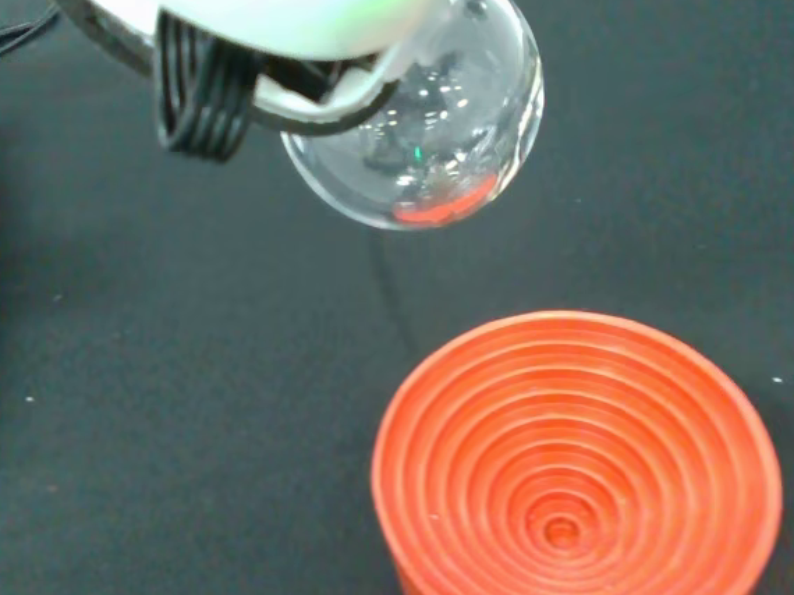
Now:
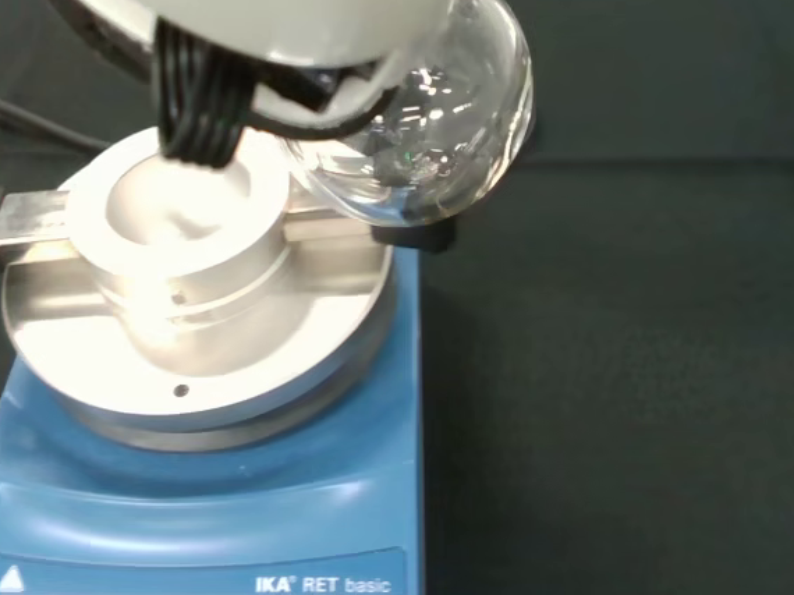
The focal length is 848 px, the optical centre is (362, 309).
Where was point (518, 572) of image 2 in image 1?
[33, 273]
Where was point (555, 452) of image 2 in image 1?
[74, 188]
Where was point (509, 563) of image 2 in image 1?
[25, 270]
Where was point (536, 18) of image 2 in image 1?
out of view
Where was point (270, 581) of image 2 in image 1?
out of view
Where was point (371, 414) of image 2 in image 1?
out of view
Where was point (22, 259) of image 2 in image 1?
out of view
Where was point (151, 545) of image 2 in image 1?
out of view
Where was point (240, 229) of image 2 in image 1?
out of view
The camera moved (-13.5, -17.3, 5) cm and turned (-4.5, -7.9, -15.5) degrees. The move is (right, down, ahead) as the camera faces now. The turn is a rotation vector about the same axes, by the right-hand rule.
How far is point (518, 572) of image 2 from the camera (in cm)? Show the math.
In image 1: (33, 273)
Lens distortion: small
Without the rotation = (33, 273) rotated by (4.5, 7.9, 15.5) degrees = (187, 141)
Shift in y = 141 - 572 = -431 px
Pixels from centre = 141 - 309 = -168 px
Depth = (focal length × move down - pixels from centre × move ahead) / shift = (848 × (-17.3) - (-168) × 5) / (-431) = (-14670.4 - (-840)) / (-431) = -13830.4 / (-431) = 32.1 cm
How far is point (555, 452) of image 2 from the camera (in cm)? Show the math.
In image 1: (74, 188)
Lens distortion: small
Without the rotation = (74, 188) rotated by (4.5, 7.9, 15.5) degrees = (245, 69)
Shift in y = 69 - 452 = -383 px
Pixels from centre = 69 - 309 = -240 px
Depth = (focal length × move down - pixels from centre × move ahead) / shift = (848 × (-17.3) - (-240) × 5) / (-383) = (-14670.4 - (-1200)) / (-383) = -13470.4 / (-383) = 35.2 cm
